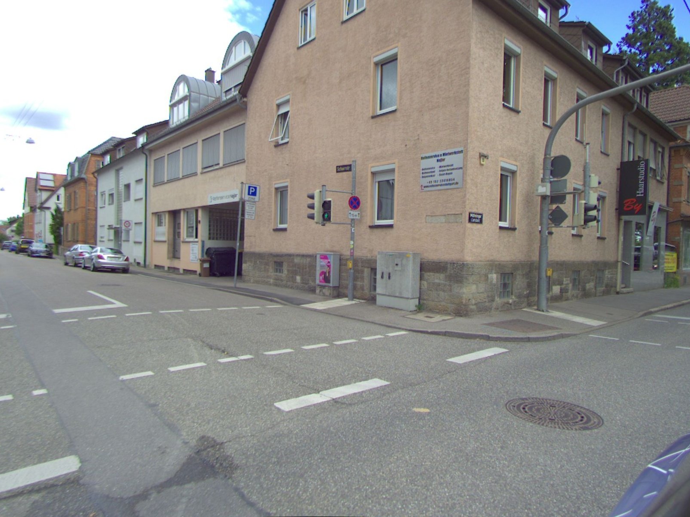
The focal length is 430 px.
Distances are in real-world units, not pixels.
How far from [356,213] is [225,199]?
902 centimetres

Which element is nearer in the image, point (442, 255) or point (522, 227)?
point (442, 255)

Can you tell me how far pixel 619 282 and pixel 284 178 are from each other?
13536 mm

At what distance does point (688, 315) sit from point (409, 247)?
8304 mm

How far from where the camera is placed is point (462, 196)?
10.1m

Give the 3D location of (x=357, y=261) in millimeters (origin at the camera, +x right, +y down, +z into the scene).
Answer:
(352, 83, 12516)

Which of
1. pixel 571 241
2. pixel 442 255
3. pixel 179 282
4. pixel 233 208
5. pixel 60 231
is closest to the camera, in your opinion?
pixel 442 255

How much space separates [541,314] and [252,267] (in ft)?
34.1

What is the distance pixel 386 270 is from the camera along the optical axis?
11106mm

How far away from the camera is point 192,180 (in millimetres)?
21652

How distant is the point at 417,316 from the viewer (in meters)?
9.88

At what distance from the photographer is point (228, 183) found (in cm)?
1881

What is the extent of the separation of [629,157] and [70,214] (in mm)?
48914

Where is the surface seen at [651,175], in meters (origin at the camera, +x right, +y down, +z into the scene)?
(13.79, -3.62, 20.22)

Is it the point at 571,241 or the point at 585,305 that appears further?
the point at 571,241

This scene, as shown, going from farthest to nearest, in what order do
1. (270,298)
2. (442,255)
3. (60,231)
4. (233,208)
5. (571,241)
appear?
(60,231) → (233,208) → (571,241) → (270,298) → (442,255)

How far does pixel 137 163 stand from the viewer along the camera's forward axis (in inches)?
1097

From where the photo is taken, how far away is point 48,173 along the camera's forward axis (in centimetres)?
6396

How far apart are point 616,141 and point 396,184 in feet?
34.4

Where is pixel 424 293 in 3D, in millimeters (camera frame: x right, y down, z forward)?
(1971, 841, 10798)

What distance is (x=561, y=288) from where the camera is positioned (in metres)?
13.6

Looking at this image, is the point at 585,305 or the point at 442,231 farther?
the point at 585,305

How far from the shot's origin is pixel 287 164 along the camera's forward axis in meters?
15.1
